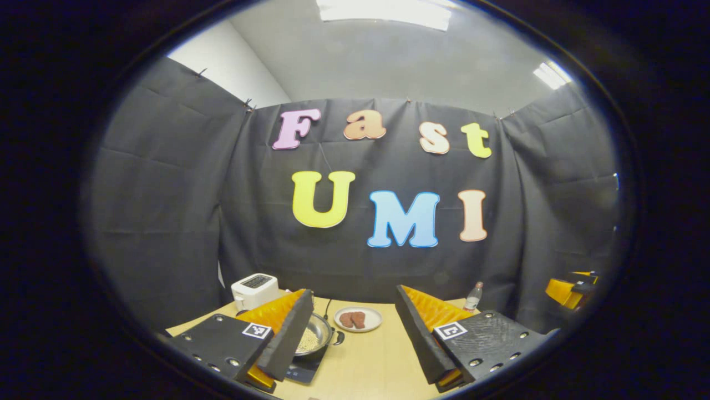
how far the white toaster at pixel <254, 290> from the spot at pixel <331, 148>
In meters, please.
0.87 meters

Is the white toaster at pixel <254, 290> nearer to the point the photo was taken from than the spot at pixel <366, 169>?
yes

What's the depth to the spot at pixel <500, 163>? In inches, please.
34 inches

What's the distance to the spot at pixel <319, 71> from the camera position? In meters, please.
1.65 meters

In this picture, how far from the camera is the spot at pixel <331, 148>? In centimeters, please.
93 centimeters

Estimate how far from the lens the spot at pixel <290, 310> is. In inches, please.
4 inches

